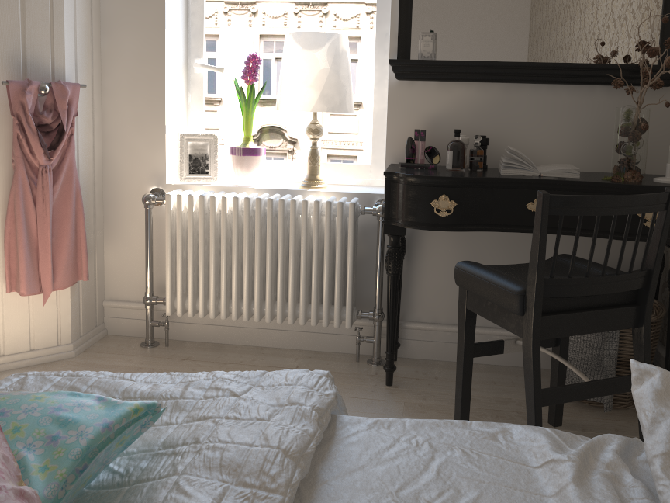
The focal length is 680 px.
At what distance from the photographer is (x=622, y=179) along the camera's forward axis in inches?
93.2

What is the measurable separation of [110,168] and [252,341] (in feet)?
3.21

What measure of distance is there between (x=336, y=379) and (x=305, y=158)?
1.01m

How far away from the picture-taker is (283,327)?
301 centimetres

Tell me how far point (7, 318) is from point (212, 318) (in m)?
0.78

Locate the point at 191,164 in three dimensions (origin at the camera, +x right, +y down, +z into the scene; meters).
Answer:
(-0.63, -0.38, 2.98)

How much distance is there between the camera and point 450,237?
283 cm

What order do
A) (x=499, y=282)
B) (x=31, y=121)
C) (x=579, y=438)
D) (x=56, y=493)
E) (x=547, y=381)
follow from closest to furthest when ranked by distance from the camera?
(x=56, y=493) < (x=579, y=438) < (x=499, y=282) < (x=31, y=121) < (x=547, y=381)

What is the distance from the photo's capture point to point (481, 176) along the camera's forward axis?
7.82 feet

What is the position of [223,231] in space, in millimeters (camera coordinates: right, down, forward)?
(-453, -82, 2798)

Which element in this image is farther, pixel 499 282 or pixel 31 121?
pixel 31 121

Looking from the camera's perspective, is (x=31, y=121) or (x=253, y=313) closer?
(x=31, y=121)

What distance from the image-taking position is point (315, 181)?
292 cm

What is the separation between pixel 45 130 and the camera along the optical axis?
2.63m

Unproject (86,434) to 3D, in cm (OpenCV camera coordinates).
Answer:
(-33, 24, 95)

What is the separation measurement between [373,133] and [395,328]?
2.99 feet

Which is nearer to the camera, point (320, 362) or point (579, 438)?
point (579, 438)

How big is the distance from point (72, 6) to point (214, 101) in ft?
2.39

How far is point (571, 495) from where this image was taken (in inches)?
40.1

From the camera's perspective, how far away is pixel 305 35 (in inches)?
106

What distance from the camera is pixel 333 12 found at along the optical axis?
2.95 metres

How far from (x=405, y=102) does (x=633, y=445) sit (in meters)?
1.80

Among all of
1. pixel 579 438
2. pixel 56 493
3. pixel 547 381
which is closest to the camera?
pixel 56 493
